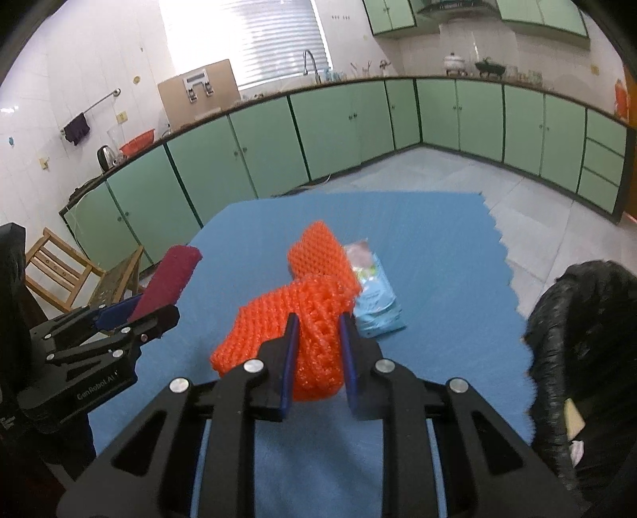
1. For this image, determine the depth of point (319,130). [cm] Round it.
160
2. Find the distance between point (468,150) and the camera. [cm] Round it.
174
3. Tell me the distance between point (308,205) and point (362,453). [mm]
412
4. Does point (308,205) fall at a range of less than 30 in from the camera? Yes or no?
yes
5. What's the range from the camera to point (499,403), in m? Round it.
0.13
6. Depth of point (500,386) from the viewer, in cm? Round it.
14
